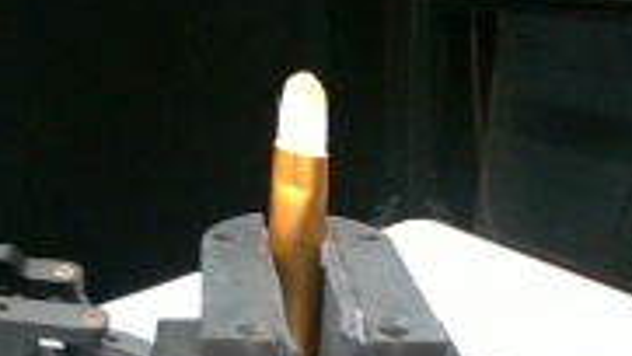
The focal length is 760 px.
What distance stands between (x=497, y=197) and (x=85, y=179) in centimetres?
92.8

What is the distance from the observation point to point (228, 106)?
1.48m

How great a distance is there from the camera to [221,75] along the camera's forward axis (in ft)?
4.77

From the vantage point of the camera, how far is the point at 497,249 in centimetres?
70.1

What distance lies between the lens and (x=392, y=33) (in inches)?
63.47

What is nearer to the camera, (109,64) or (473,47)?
(109,64)

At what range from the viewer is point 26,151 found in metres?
1.21

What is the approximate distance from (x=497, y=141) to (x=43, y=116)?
97.7 cm

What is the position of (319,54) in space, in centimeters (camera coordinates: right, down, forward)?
(0.3, -25.7, 161.9)

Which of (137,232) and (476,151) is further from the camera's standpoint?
(476,151)

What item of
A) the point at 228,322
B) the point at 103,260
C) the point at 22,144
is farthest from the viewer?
the point at 103,260

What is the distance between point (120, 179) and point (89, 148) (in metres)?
0.09

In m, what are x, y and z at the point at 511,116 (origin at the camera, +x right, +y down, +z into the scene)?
(0.411, -0.127, 1.695)

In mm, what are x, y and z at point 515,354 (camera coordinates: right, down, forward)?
(129, 116, 507)

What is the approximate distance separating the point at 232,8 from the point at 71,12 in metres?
0.33

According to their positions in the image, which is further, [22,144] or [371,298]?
[22,144]

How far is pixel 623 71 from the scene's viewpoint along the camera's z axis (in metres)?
1.60

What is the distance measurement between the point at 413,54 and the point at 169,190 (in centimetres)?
57.2

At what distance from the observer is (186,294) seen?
23.42 inches

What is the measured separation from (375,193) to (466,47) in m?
0.37

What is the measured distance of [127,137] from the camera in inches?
52.64

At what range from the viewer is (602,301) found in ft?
1.99

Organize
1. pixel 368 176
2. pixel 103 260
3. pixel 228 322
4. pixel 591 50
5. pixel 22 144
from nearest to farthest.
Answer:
pixel 228 322, pixel 22 144, pixel 103 260, pixel 591 50, pixel 368 176
